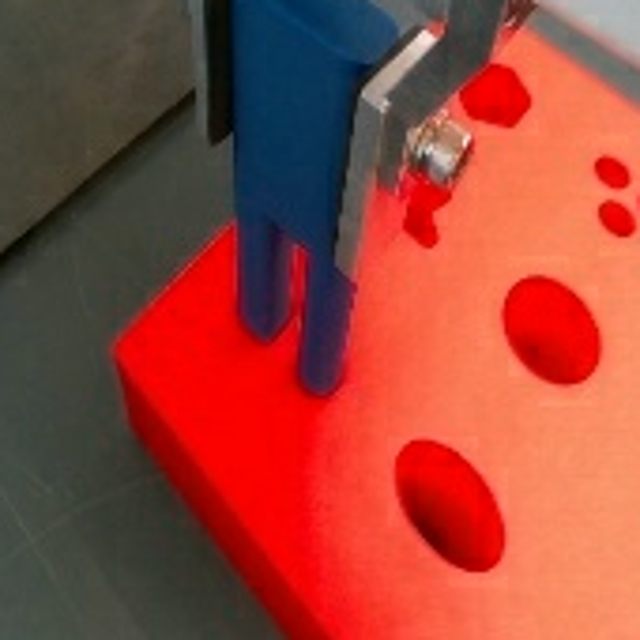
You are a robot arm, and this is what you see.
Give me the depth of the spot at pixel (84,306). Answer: 25.9 cm
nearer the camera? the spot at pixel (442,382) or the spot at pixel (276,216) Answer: the spot at pixel (276,216)
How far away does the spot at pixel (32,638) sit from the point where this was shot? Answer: 20.2 cm
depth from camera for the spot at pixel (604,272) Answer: 23.9 cm
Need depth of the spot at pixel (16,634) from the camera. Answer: 20.2 cm
